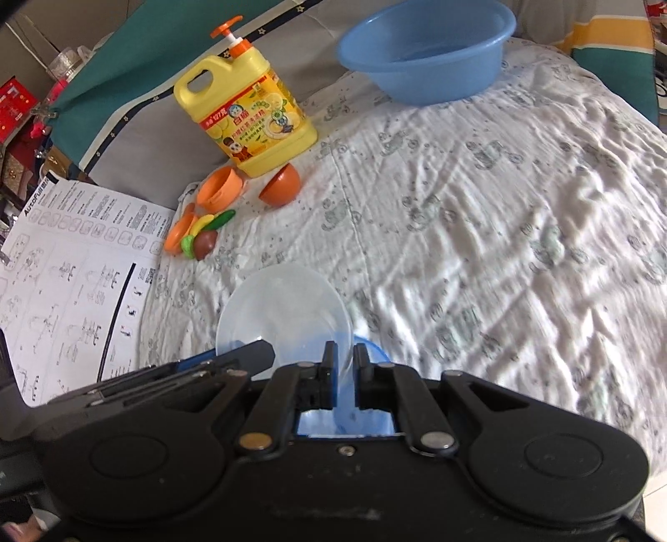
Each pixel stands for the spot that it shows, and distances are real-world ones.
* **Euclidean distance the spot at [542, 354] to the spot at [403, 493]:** 0.195 m
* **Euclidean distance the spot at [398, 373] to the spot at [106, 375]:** 0.608 m
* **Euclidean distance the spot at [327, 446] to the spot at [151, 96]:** 0.749 m
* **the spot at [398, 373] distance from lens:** 0.096 m
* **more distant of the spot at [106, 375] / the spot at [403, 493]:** the spot at [106, 375]
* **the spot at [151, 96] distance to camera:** 0.500 m
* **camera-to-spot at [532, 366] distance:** 0.186 m
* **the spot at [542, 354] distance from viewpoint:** 0.185 m
